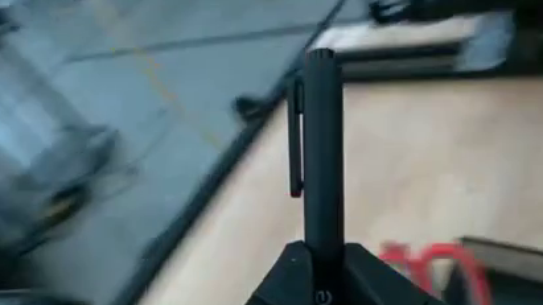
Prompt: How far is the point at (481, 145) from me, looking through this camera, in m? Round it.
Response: 0.46 m

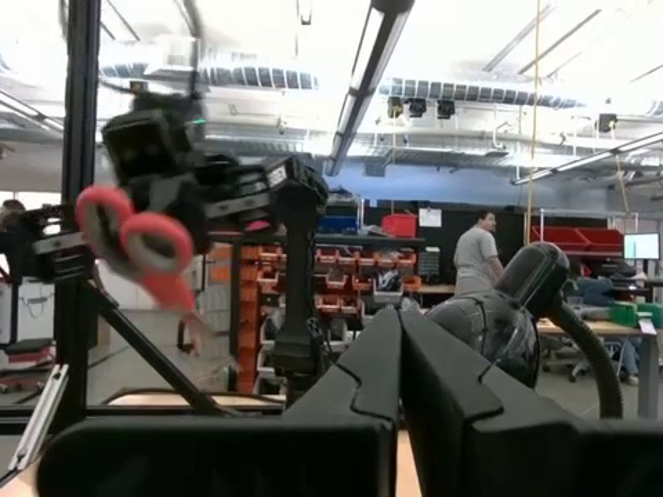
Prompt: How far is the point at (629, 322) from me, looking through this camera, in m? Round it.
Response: 2.27 m

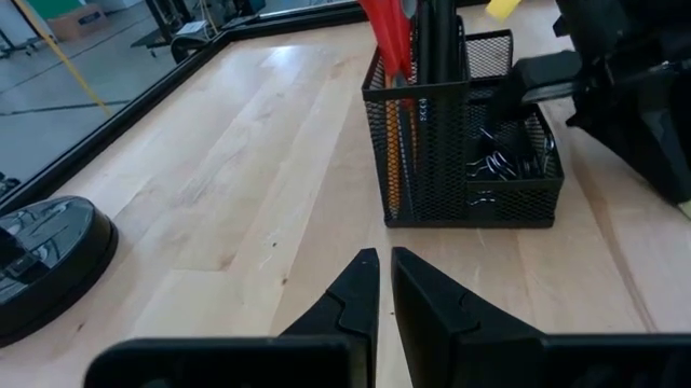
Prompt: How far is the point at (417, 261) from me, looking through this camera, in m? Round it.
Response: 0.09 m

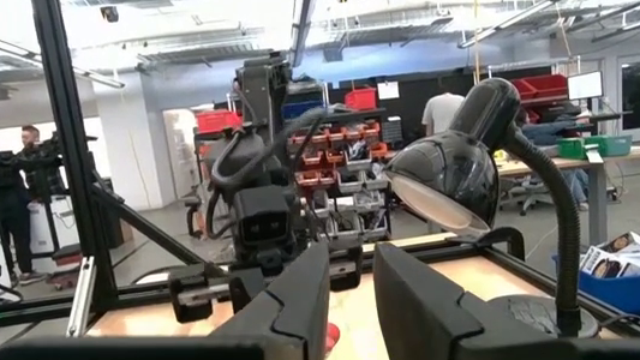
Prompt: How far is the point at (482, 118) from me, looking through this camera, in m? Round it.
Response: 0.40 m

